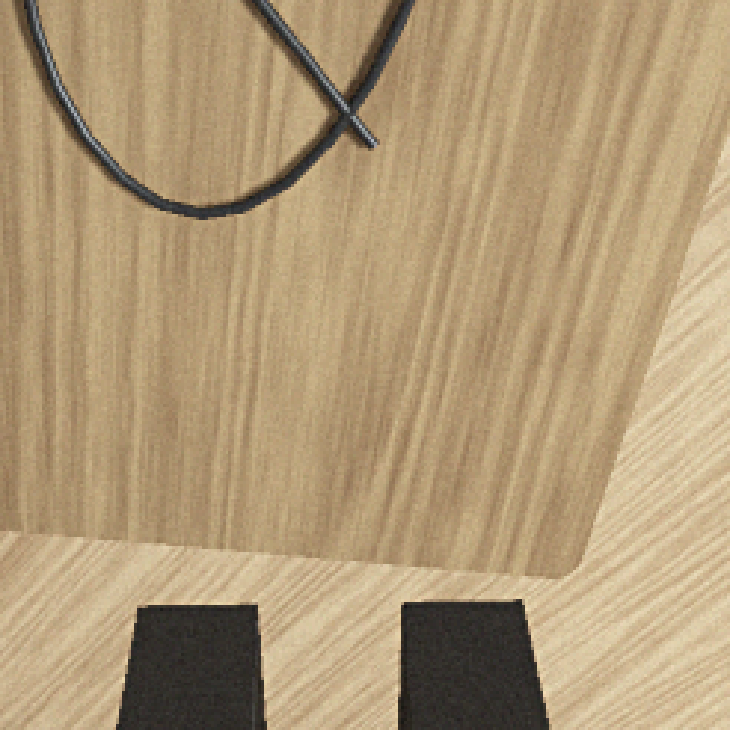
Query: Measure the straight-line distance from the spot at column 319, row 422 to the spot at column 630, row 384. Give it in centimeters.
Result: Roughly 10.1 centimeters in a straight line.
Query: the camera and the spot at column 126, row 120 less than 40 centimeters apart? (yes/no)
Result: Yes.
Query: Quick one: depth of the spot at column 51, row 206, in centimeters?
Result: 33.4 centimeters or so.
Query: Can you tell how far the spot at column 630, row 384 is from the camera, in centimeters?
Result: That's 37.6 centimeters.
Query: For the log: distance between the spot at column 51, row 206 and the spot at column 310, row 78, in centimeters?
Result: About 8.3 centimeters apart.
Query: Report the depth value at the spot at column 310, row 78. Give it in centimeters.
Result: The depth is 31.9 centimeters.
